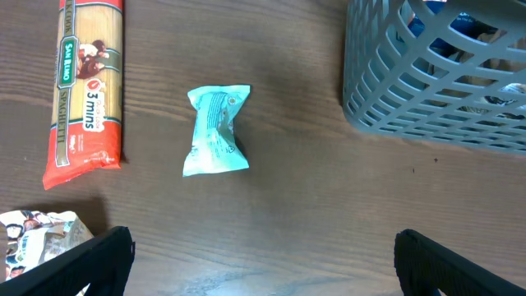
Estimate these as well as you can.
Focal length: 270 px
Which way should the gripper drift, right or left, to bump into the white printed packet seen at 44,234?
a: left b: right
a
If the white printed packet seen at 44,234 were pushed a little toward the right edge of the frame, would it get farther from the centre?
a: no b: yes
a
